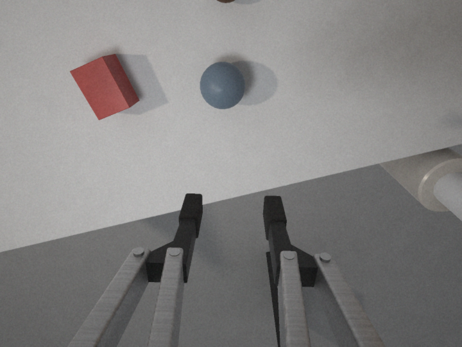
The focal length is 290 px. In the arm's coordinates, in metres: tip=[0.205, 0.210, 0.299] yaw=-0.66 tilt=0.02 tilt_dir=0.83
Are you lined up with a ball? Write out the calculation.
Ball: pixel (222, 85)
Where the gripper would land: (235, 103)
Error right in the image ≈ -0.016 m
Error up in the image ≈ 0.032 m
Image right, in the arm's axes = (cos(yaw), sin(yaw)) = (cos(-0.66), sin(-0.66)) = (0.790, -0.613)
Image up, in the arm's axes = (-sin(yaw), cos(yaw)) = (0.613, 0.790)
Move = error right × image right + error up × image up = -0.016 × (0.790, -0.613) + 0.032 × (0.613, 0.790) = (0.007, 0.035) m
Target = tip + move = (0.205, 0.210) + (0.007, 0.035) = (0.212, 0.245) m
Length of the move = √(0.007² + 0.035²) = 0.036 m
Lined up (within 0.02 m)? 0.036 ≥ 0.02, so no
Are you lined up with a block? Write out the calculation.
Block: pixel (105, 86)
Where the gripper would land: (235, 103)
Error right in the image ≈ -0.159 m
Error up in the image ≈ 0.025 m
Image right, in the arm's axes = (cos(yaw), sin(yaw)) = (cos(-0.66), sin(-0.66)) = (0.790, -0.613)
Image up, in the arm's axes = (-sin(yaw), cos(yaw)) = (0.613, 0.790)
Move = error right × image right + error up × image up = -0.159 × (0.790, -0.613) + 0.025 × (0.613, 0.790) = (-0.110, 0.117) m
Target = tip + move = (0.205, 0.210) + (-0.110, 0.117) = (0.095, 0.327) m
Length of the move = √((-0.110)² + 0.117²) = 0.161 m
Lined up (within 0.02 m)? 0.161 ≥ 0.02, so no
